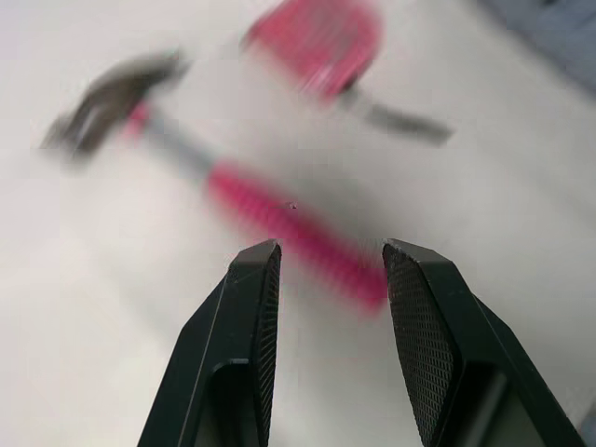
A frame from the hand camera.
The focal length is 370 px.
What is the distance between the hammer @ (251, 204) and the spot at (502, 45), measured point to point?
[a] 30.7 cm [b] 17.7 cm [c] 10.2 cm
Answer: b
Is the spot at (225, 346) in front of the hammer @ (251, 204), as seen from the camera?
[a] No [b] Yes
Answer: b
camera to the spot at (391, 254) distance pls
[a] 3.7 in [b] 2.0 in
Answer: a
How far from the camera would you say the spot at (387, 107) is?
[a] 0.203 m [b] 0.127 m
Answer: a
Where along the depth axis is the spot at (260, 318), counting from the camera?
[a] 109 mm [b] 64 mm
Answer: b
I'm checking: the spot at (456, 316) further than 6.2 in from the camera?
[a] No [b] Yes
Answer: a
